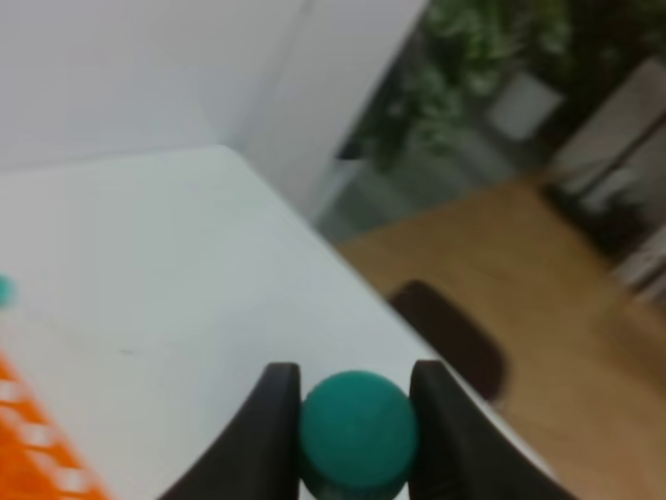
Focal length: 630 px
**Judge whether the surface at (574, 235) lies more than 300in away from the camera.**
no

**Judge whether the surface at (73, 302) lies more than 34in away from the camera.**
no

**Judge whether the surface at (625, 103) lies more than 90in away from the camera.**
yes

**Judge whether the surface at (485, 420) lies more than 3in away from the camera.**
yes

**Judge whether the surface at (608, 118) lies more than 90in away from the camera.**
yes

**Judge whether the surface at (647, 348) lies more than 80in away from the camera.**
yes

